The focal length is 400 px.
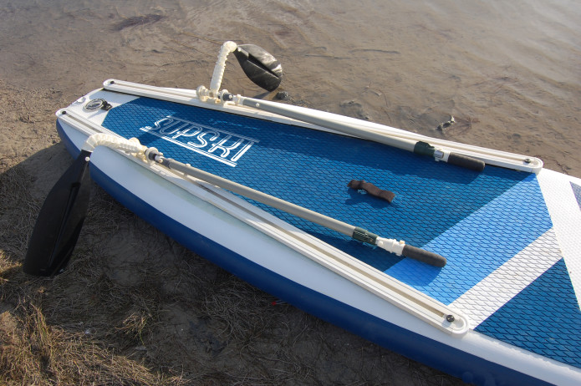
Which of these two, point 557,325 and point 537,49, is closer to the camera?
point 557,325

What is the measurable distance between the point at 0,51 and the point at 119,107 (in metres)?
3.72

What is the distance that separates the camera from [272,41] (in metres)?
5.99

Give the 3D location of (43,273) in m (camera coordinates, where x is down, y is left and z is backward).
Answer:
(0.56, 1.73, -2.81)

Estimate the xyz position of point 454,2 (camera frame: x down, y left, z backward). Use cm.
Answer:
(-305, -261, -643)

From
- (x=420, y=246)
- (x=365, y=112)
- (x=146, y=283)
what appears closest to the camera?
(x=420, y=246)

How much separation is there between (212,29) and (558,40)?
5003 millimetres

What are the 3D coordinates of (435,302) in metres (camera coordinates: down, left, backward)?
(0.59, -0.79, -2.19)

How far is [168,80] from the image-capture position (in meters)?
5.32

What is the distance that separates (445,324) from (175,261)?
1996 mm

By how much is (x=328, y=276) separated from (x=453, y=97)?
344 cm

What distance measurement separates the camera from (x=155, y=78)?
5367 mm

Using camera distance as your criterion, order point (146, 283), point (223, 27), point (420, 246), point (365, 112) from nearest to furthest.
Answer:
point (420, 246) < point (146, 283) < point (365, 112) < point (223, 27)

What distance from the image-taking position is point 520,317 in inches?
84.2

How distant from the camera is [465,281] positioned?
91.2 inches

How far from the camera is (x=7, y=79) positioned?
5410mm

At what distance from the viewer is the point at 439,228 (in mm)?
2623

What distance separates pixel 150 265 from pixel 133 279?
0.16 m

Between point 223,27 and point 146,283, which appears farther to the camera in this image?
point 223,27

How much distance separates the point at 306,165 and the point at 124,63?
388 centimetres

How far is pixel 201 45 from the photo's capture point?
6.01 metres

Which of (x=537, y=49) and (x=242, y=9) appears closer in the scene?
(x=537, y=49)

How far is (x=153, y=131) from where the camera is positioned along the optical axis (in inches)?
138
